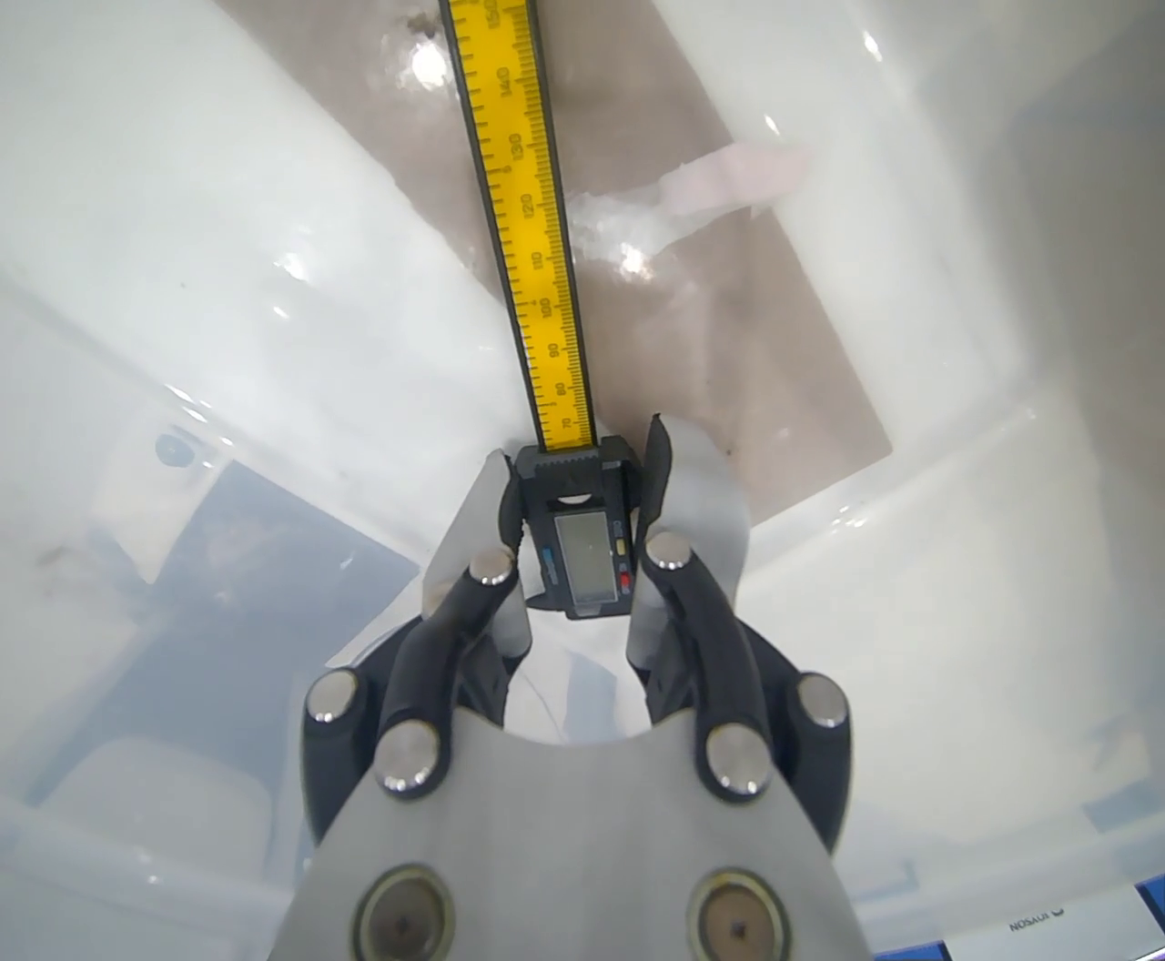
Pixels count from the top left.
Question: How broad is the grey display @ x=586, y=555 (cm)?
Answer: ~1.4cm

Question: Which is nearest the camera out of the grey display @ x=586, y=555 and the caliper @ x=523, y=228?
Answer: The caliper

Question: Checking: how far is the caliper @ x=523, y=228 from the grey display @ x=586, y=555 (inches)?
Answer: ~3.3in

